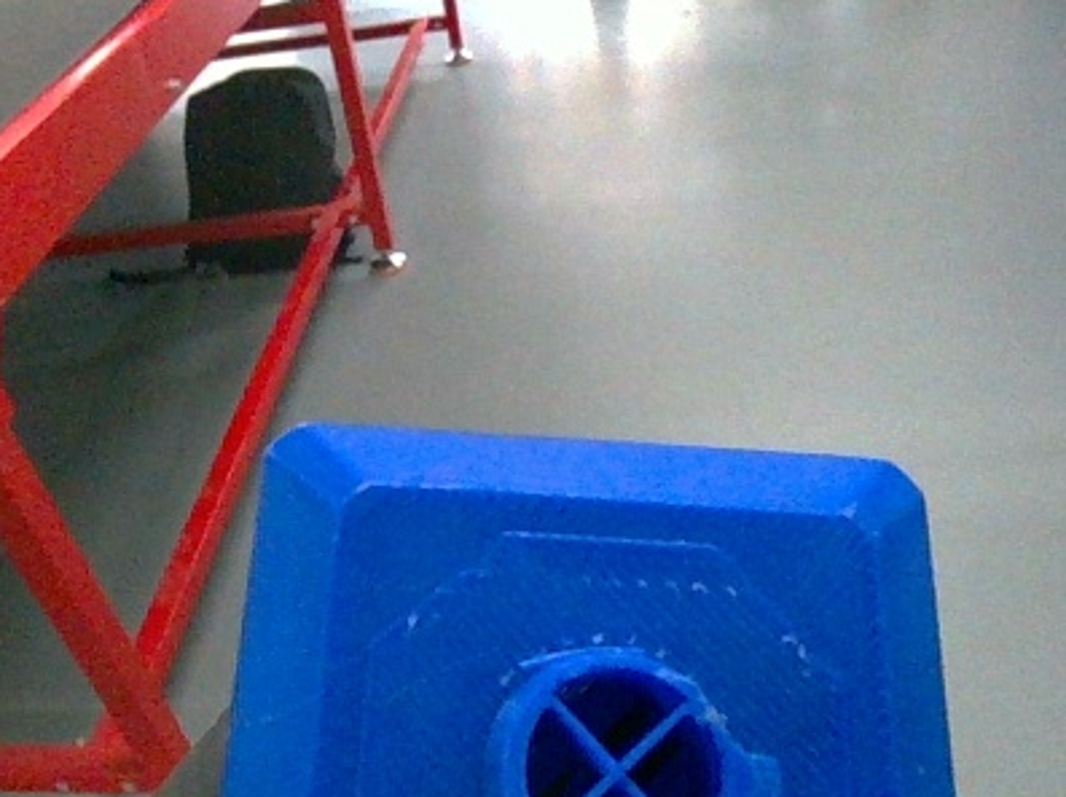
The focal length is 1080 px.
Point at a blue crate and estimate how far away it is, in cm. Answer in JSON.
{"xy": [592, 776], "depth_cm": 6.4}
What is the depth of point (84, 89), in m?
1.039
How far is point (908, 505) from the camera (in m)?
0.068
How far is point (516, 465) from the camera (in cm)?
6.8
